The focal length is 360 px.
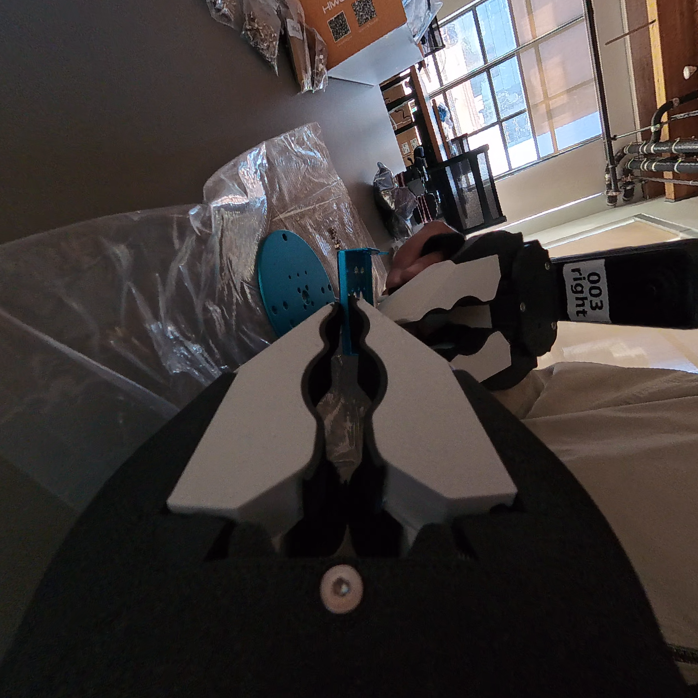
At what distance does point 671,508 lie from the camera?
0.736ft

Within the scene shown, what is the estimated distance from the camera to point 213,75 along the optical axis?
17.7 centimetres

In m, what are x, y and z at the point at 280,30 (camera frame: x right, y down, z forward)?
(-0.048, -0.222, 0.244)

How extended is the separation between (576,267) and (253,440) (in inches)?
9.26

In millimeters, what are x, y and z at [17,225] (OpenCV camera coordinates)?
(-82, -31, 88)

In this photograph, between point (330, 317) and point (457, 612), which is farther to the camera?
point (330, 317)

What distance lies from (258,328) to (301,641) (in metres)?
0.132

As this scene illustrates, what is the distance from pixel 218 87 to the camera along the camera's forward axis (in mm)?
179

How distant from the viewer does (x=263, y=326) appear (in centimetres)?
16.9

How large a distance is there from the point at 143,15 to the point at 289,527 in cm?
19.7

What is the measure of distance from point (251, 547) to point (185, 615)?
12 millimetres

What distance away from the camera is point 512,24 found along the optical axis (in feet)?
15.844

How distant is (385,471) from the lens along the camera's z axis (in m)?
0.072

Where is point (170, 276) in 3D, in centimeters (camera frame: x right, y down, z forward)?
(-5.4, -2.2, 11.0)

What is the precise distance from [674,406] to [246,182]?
0.339m

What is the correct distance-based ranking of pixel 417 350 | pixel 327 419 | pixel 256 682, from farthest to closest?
1. pixel 327 419
2. pixel 417 350
3. pixel 256 682

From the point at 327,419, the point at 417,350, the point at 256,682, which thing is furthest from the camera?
the point at 327,419

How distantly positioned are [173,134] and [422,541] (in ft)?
0.546

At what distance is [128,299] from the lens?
95mm

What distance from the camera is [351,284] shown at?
0.146m

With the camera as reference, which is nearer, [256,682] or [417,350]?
[256,682]

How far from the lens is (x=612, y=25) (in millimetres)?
4494
